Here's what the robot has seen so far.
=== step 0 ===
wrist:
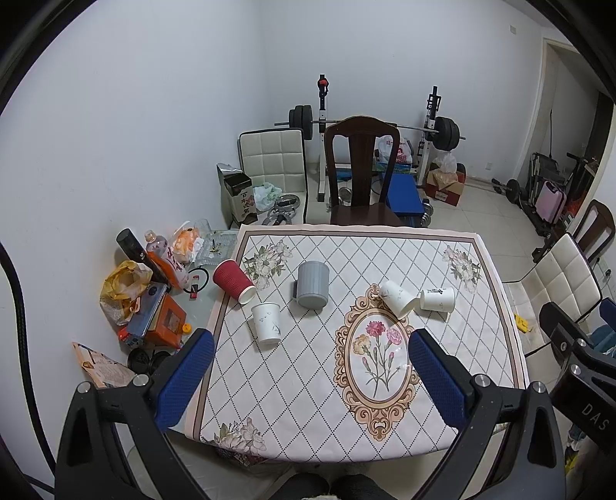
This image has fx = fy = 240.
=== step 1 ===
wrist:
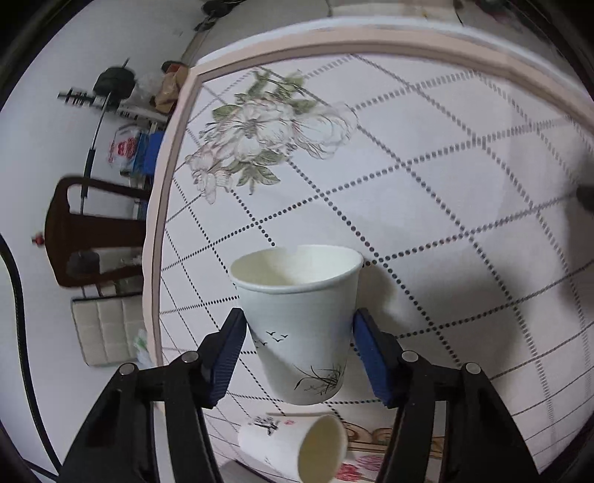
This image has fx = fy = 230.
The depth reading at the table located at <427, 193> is 13.8 cm.
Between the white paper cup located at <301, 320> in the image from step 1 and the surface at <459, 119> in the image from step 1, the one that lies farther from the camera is the surface at <459, 119> in the image from step 1.
